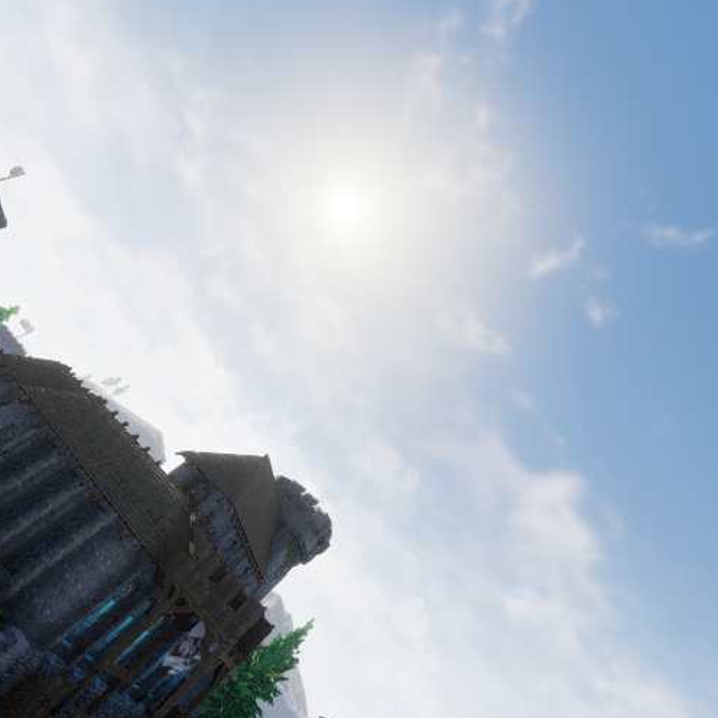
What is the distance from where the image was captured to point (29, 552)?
26.2m

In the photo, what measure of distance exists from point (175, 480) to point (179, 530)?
9.29 meters

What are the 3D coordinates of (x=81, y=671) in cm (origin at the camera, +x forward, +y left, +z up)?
(2859, 1576, -1768)

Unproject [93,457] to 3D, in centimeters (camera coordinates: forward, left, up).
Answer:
(2992, 1629, -591)

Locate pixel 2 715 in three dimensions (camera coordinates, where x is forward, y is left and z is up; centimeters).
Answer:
(2305, 1611, -1606)

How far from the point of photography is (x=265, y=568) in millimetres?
48278

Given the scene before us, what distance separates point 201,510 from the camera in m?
36.9

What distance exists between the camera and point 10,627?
22.6 metres

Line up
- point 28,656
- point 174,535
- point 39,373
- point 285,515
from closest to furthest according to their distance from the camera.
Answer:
point 28,656
point 174,535
point 39,373
point 285,515

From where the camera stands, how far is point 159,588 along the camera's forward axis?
29653 mm

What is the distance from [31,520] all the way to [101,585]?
211 inches

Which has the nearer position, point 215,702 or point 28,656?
point 28,656

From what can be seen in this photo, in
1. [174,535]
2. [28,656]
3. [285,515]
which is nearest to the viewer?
[28,656]

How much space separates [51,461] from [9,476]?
2.43 m

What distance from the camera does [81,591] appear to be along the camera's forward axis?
2522 centimetres

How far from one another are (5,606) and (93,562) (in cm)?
387

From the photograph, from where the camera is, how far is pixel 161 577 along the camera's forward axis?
29.8m

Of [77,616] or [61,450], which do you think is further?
[61,450]

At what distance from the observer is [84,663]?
1127 inches

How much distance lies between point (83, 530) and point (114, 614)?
5.68 m

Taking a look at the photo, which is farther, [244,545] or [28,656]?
[244,545]

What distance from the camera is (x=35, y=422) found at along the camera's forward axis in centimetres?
3187

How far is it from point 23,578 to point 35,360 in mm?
21975
